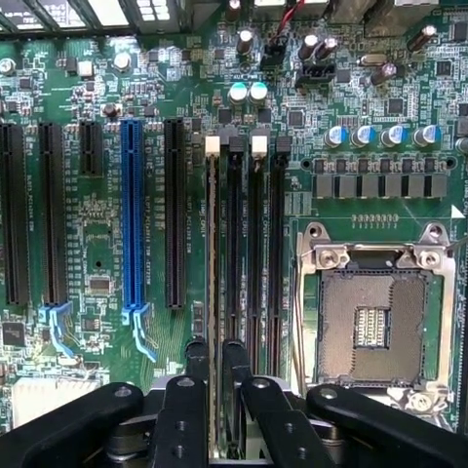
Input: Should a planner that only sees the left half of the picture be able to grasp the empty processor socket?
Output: No.
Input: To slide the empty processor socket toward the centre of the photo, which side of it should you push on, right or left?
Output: Right.
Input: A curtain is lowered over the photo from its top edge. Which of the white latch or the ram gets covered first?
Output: The white latch.
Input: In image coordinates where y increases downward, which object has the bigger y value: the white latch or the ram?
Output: The ram.
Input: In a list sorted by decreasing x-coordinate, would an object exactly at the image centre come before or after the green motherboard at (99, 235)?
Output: Before.
